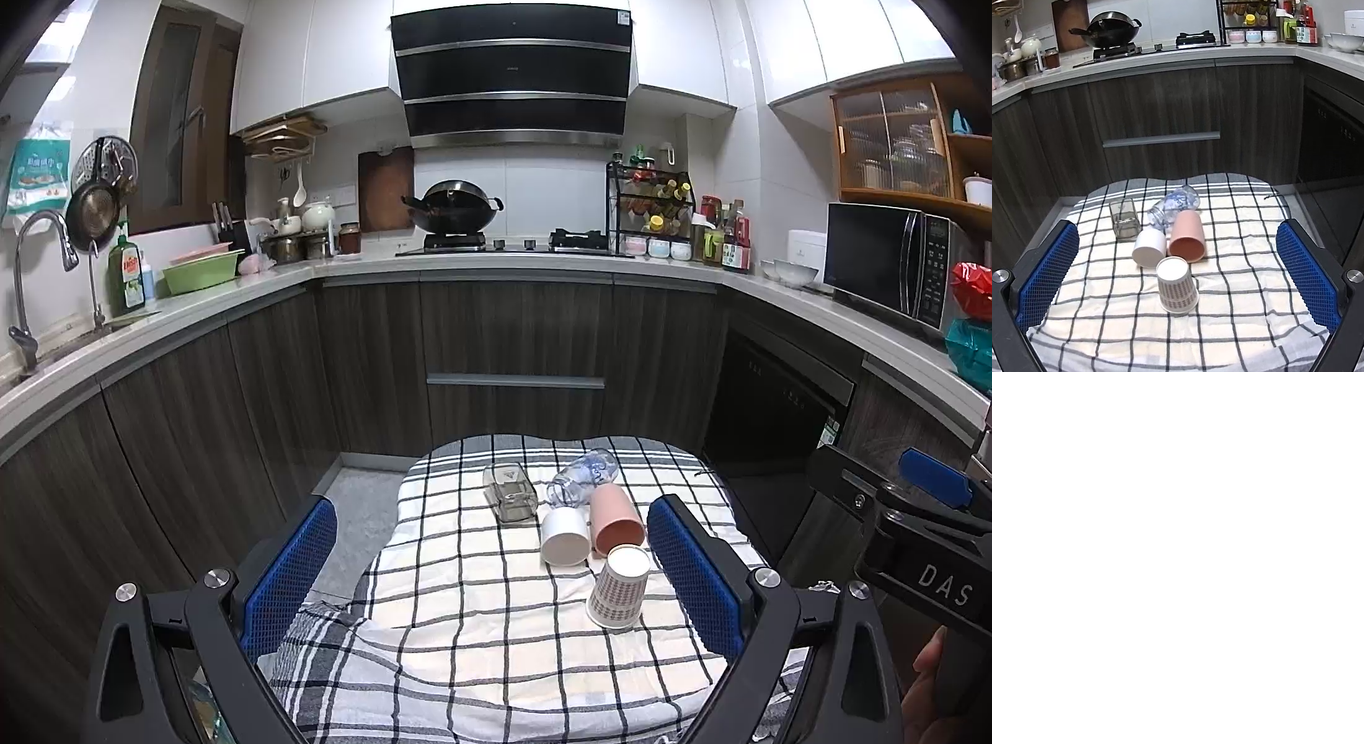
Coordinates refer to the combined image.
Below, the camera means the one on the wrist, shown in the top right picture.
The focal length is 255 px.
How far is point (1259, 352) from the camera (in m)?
0.290
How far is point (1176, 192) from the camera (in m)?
0.610
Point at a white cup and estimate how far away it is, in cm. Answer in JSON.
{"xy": [1149, 250], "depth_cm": 46.7}
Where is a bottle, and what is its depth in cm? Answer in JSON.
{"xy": [1174, 205], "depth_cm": 58.1}
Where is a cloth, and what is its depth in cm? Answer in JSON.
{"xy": [1132, 334], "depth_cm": 34.5}
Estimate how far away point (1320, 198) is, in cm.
94.0
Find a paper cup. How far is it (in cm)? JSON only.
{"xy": [1176, 285], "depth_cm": 35.9}
